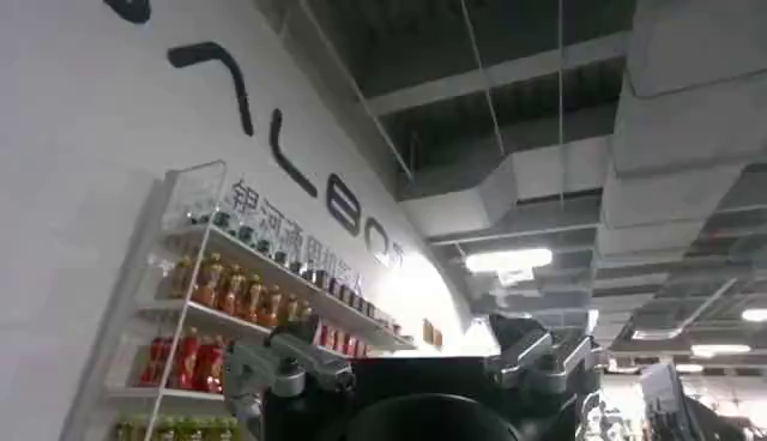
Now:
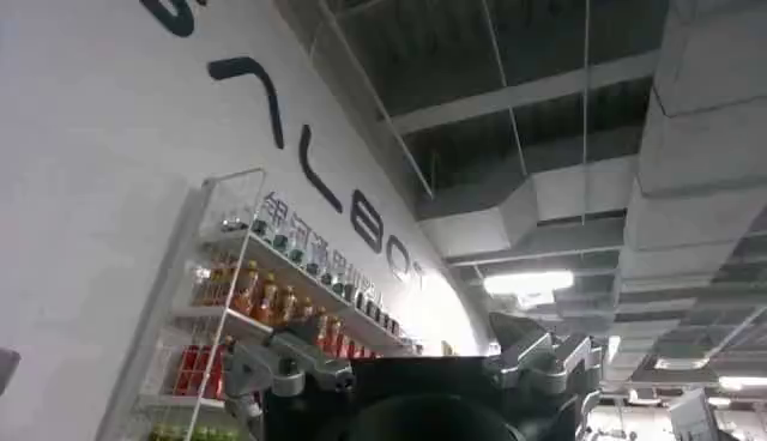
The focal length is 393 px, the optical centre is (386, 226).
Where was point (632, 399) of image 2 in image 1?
[611, 368]
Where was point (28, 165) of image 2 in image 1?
out of view
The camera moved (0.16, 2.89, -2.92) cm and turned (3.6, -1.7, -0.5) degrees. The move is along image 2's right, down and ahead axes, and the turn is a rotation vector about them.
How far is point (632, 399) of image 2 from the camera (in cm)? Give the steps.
In image 1: (611, 368)
Lens distortion: small
Without the rotation = (611, 368) rotated by (-3.6, 1.7, 0.5) degrees = (631, 402)
Shift in y = 402 - 399 = 3 px, too small to triangulate
Estimated depth: about 436.2 cm
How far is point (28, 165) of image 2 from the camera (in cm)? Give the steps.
In image 1: out of view, so can't triangulate
Estimated depth: about 97.4 cm
